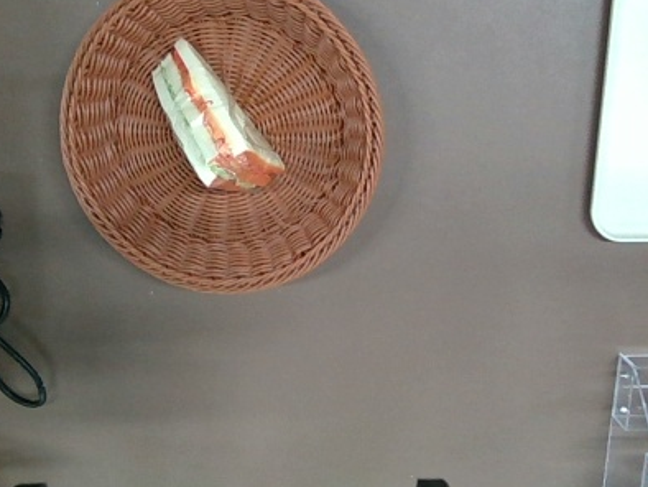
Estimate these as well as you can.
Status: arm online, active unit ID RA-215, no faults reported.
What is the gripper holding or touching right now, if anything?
Nothing that can be seen
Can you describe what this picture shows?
A wrapped sandwich sits in a round woven basket on a grey-brown surface, with part of a white tray, a clear plastic object and a black cable at the edges.
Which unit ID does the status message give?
RA-215
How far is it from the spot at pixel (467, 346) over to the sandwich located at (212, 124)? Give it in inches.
14.4 inches.
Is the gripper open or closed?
It looks open, with the dark tips at the bottom edge set well apart.
